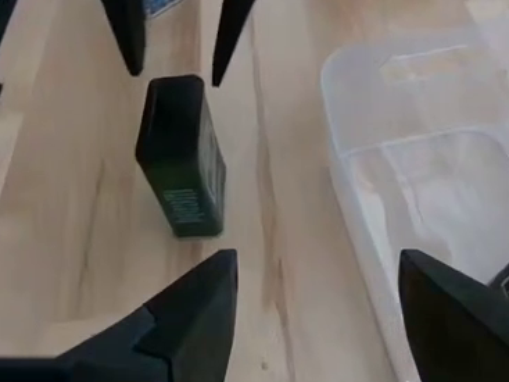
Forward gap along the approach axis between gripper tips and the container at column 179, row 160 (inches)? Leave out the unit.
4.6
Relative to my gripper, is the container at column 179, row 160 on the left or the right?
left
